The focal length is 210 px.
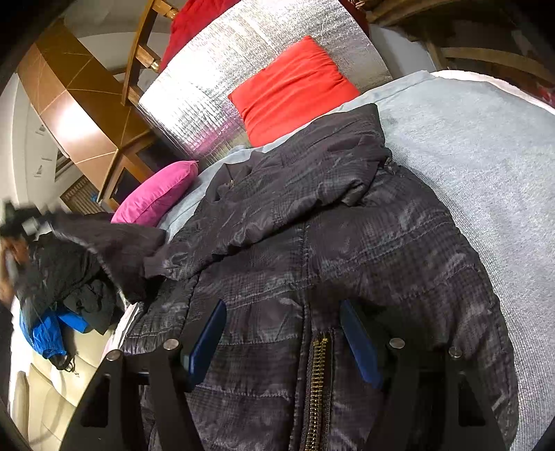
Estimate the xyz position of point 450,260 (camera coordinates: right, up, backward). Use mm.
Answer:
(91, -9, -88)

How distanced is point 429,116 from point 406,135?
60mm

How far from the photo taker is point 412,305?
9.1cm

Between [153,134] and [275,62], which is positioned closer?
[275,62]

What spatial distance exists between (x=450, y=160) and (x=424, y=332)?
0.143 meters

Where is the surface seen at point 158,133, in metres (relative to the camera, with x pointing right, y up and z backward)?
(-0.604, 0.537, -0.817)

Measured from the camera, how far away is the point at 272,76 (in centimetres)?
58.7

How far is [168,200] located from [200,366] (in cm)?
54.6

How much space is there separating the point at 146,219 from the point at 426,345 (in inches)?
24.72

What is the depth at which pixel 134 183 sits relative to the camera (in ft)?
2.592

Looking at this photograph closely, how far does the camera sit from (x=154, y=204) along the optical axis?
49.0 centimetres

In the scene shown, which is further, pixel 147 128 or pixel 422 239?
pixel 147 128

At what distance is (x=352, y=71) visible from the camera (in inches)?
22.86

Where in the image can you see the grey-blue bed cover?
(468,146)

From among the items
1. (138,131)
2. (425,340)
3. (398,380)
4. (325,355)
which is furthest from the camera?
(138,131)

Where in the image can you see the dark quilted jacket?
(312,226)

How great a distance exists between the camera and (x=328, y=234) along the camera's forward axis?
0.159 metres

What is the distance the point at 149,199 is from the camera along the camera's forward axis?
480 millimetres

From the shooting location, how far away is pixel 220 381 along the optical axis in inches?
4.59
